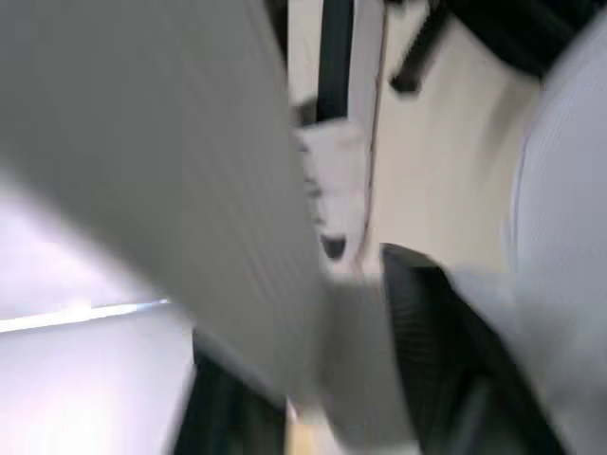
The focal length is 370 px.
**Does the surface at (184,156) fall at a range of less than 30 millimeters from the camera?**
No

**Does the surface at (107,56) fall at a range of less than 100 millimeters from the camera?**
Yes

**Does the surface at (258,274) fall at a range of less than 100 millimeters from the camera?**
Yes

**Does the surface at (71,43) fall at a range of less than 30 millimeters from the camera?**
No

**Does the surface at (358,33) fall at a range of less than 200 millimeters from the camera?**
No

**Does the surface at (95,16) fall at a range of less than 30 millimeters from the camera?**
No

